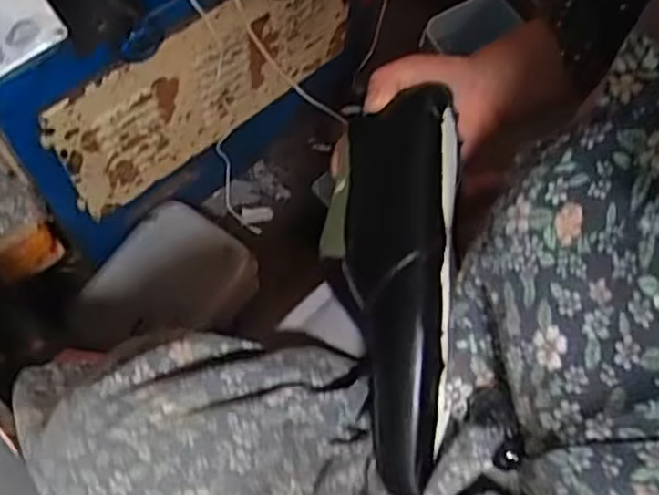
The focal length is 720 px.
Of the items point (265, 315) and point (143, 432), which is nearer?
point (143, 432)

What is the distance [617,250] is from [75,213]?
1.047 m

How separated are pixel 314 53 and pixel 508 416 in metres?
1.032

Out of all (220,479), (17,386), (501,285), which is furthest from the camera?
(17,386)

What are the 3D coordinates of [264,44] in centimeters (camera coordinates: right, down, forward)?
(-10.6, -33.3, 118.6)

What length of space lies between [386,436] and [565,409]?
15.8 centimetres

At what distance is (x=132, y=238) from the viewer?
1258mm

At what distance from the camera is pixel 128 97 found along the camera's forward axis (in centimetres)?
103.0

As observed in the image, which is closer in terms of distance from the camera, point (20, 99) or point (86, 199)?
point (20, 99)

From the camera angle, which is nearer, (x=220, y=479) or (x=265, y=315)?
(x=220, y=479)

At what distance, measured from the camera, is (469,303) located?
42.6 cm

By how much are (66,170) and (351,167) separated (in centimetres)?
67.4

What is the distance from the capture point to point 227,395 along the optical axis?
0.480 meters

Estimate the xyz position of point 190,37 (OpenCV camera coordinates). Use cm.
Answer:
(-19.6, -29.7, 102.8)

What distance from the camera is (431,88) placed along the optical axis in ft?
1.704

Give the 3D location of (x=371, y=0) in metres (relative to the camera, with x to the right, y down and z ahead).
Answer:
(0.104, -0.614, 1.799)

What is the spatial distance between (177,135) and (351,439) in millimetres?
826

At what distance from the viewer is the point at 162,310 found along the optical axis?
1.290 m

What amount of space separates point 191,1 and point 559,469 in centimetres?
85.1

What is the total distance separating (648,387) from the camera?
0.277 m

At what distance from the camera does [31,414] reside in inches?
22.66

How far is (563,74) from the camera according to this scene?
534mm

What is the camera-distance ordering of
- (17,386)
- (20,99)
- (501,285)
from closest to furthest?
(501,285) < (17,386) < (20,99)
